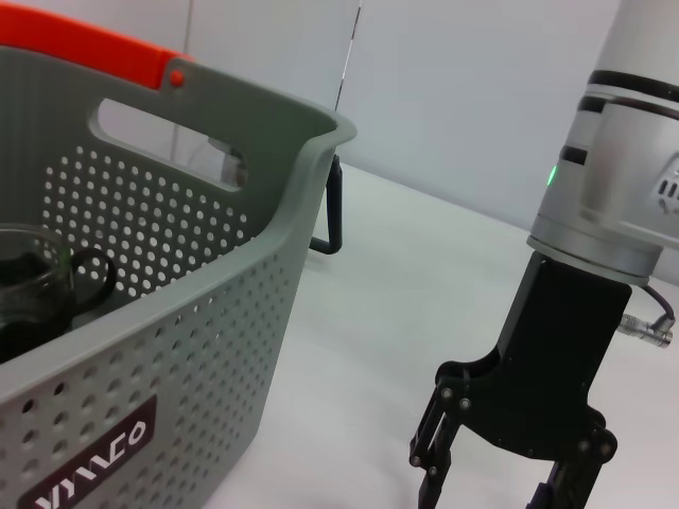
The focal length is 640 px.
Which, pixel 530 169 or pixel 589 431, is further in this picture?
pixel 530 169

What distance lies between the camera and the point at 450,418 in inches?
11.35

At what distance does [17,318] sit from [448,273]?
45.8cm

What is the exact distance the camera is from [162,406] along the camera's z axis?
234 mm

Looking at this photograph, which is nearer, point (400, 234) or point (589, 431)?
point (589, 431)

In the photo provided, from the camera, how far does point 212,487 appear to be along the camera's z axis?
1.055ft

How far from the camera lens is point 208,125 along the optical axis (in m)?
0.369

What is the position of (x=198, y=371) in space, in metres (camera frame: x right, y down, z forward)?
(-0.052, 0.044, 0.253)

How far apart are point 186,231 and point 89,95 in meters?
0.100

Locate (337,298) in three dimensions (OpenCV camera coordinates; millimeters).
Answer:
(5, 35, 564)

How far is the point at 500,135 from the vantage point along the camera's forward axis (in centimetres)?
85.9

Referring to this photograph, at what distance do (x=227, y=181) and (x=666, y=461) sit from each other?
41.0cm

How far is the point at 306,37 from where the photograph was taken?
0.809 metres

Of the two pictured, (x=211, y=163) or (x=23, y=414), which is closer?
(x=23, y=414)

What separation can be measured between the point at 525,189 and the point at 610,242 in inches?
25.38

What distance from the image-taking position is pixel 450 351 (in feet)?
1.736

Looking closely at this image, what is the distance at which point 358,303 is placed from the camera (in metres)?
0.565

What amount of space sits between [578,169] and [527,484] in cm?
23.8

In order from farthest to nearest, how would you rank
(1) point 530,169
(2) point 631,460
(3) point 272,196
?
(1) point 530,169 > (2) point 631,460 > (3) point 272,196

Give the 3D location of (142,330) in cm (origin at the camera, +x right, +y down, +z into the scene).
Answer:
(-5.8, 2.2, 19.9)

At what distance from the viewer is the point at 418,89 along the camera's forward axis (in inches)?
34.84

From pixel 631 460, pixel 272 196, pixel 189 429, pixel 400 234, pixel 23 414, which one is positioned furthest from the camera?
pixel 400 234

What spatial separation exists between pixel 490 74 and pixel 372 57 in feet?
0.537
